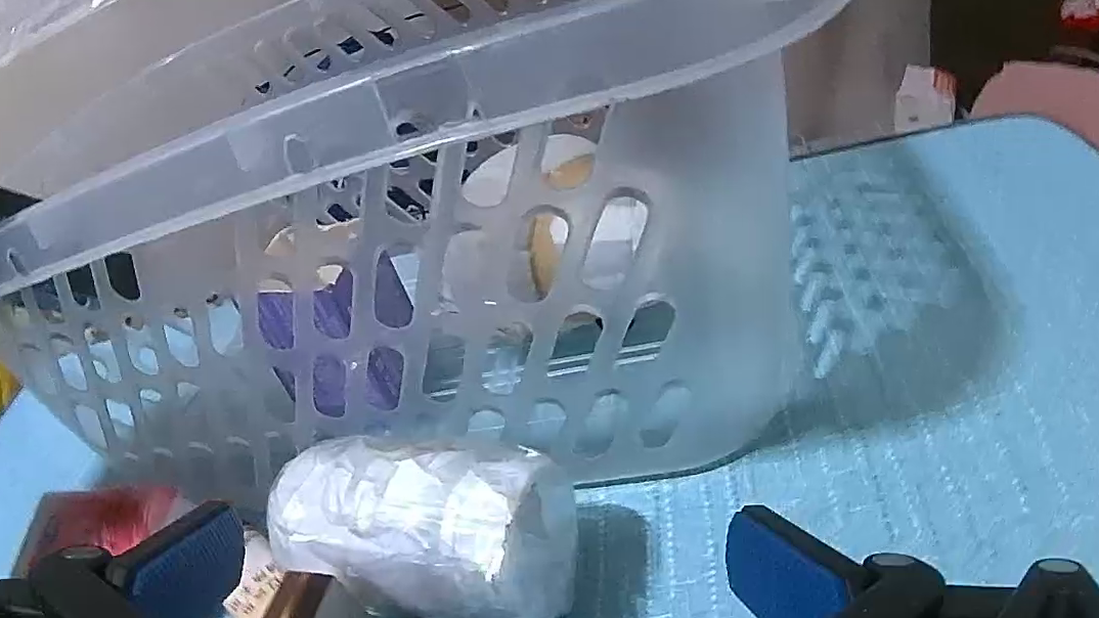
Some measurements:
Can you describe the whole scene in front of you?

A translucent plastic basket with slotted sides stands on a light blue surface, with assorted items visible through its holes, including something purple. In front of it lies a shiny white wrapped bundle, with a red item to its left. My two blue-padded gripper fingers are at the bottom of the view, one on each side of the bundle.

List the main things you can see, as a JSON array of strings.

["translucent plastic basket", "white wrapped roll", "light blue surface", "red item", "purple item inside the basket", "blue-padded gripper fingers"]

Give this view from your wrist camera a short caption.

Wrapped roll beside a plastic basket

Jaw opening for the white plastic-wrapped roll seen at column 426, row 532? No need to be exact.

about 38 millimetres

